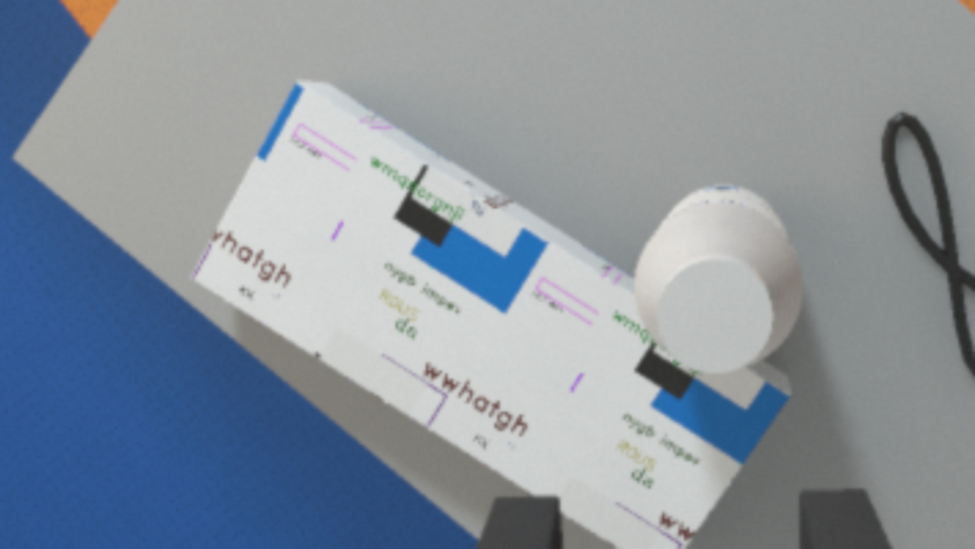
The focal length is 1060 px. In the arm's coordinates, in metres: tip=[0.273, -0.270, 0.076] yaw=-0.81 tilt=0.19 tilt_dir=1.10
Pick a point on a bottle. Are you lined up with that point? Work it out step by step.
Bottle: pixel (715, 289)
Spot straight below the gripper: (714, 304)
Gap right in the image: about 0.001 m
Gap up in the image: about 0.005 m
Image right, in the arm's axes = (cos(yaw), sin(yaw)) = (cos(-0.81), sin(-0.81)) = (0.689, -0.724)
Image up, in the arm's axes = (-sin(yaw), cos(yaw)) = (0.724, 0.689)
Move = gap right * image right + gap up * image up = 0.001 * (0.689, -0.724) + 0.005 * (0.724, 0.689) = (0.004, 0.003) m
Target = tip + move = (0.273, -0.270) + (0.004, 0.003) = (0.277, -0.267) m
Length of the move = sqrt(0.004^2 + 0.003^2) = 0.005 m
Lined up (within 0.02 m)? 0.005 < 0.02, so yes
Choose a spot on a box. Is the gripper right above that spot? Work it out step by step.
Box: pixel (482, 325)
Spot straight below the gripper: (714, 304)
Gap right in the image: about -0.093 m
Gap up in the image: about -0.027 m
Image right, in the arm's axes = (cos(yaw), sin(yaw)) = (cos(-0.81), sin(-0.81)) = (0.689, -0.724)
Image up, in the arm's axes = (-sin(yaw), cos(yaw)) = (0.724, 0.689)
Move = gap right * image right + gap up * image up = -0.093 * (0.689, -0.724) + (-0.027) * (0.724, 0.689) = (-0.084, 0.049) m
Target = tip + move = (0.273, -0.270) + (-0.084, 0.049) = (0.189, -0.221) m
Length of the move = sqrt((-0.084)^2 + 0.049^2) = 0.097 m
Lined up (within 0.02 m)? 0.097 >= 0.02, so no
